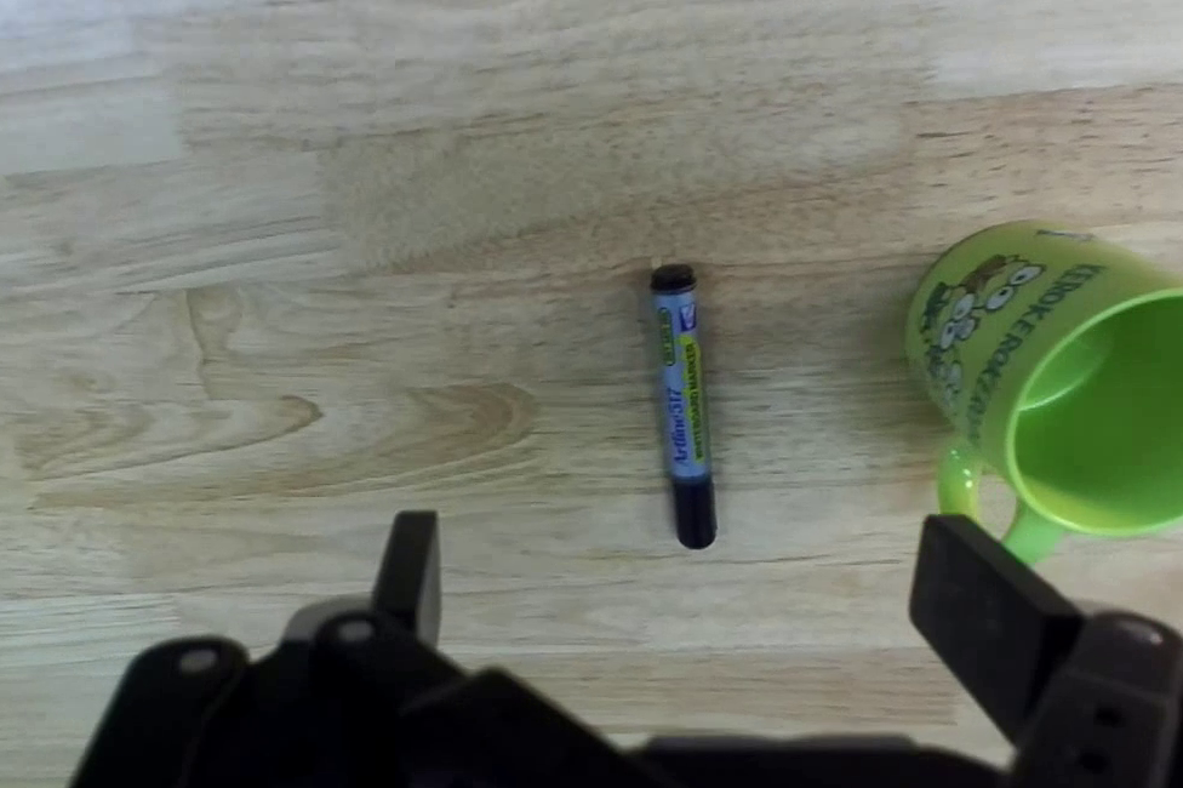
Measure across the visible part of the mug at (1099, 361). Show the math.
Real size ~ 10.8 cm
Edges: (1070, 230), (1137, 533)
Apparent size = sqrt((1137 - 1070)**2 + (533 - 230)**2) = 310 px
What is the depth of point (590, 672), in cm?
45.6
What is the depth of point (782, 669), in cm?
45.1
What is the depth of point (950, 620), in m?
0.148
